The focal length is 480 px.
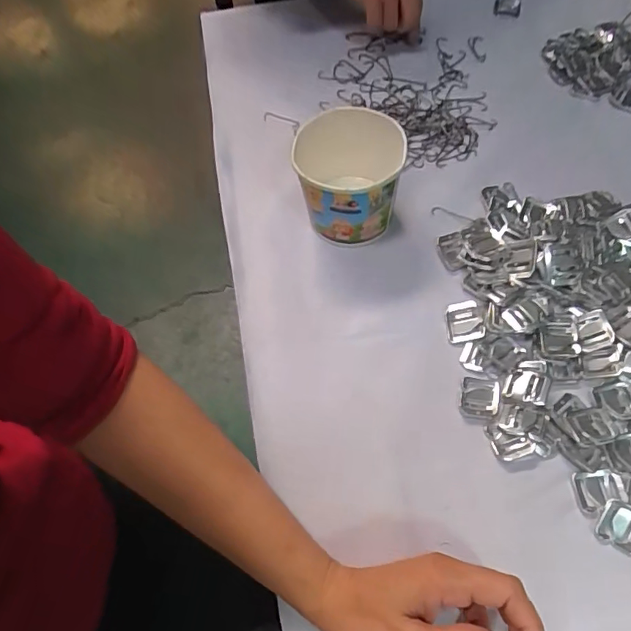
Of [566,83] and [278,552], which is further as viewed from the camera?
[566,83]

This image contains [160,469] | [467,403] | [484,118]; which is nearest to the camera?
[160,469]

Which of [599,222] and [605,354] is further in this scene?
[599,222]

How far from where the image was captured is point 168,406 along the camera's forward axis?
30.6 cm

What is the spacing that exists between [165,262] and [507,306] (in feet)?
4.81

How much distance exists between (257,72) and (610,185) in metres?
0.42

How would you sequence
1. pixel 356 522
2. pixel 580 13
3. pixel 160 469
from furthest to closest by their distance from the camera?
pixel 580 13
pixel 356 522
pixel 160 469

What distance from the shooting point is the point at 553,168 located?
0.48 m

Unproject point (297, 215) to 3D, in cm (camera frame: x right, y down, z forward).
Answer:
(-1.3, -8.8, 47.9)

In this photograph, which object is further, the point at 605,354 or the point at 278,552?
the point at 605,354

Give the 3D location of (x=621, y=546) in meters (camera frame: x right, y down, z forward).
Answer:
(0.212, 0.159, 0.293)

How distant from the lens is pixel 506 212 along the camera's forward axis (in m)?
0.45

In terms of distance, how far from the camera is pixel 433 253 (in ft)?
1.48

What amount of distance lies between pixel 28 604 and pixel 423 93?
1.941 feet

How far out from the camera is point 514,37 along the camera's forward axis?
628mm

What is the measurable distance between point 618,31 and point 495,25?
14.0 cm

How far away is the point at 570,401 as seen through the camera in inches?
13.73

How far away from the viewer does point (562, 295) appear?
0.40m

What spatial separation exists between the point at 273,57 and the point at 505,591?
641 mm

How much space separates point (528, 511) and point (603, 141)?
0.39 metres

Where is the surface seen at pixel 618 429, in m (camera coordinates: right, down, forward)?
(0.230, 0.086, 0.336)

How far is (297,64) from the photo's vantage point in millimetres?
635

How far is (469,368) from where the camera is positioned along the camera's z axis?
15.01 inches
